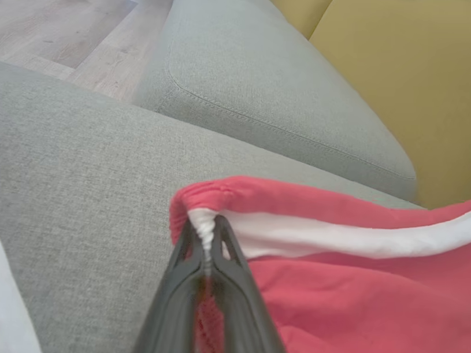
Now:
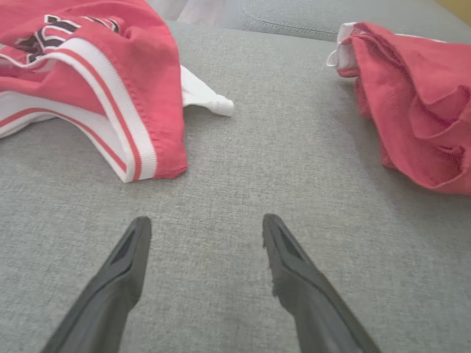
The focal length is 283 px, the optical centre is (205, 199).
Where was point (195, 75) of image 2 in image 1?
[16, 276]
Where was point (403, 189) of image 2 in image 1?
out of view
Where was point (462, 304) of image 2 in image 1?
out of view
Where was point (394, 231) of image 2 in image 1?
out of view
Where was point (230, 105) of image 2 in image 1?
out of view
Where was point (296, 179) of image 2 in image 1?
out of view
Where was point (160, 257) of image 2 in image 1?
out of view
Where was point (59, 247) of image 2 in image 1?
out of view
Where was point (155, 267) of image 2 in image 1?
out of view
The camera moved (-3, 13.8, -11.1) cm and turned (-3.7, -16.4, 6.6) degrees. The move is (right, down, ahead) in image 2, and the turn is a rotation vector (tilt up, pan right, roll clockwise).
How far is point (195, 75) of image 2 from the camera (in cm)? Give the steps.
In image 1: (16, 276)
Lens distortion: small
Corrected for the turn = (16, 276) rotated by (3.7, 16.4, -6.6) degrees = (126, 262)
Parallax in y = 262 - 75 = 187 px
Pixels from centre = 262 - 199 = 63 px
Depth = (focal length * move down - pixels from centre * move ahead) / parallax = (283 * 13.8 - 63 * (-11.1)) / 187 = (3905.4 - (-699.3)) / 187 = 4604.7 / 187 = 24.6 cm
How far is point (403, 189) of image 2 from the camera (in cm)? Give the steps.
In image 1: out of view, so can't triangulate
Depth by eye ~ 17.2 cm
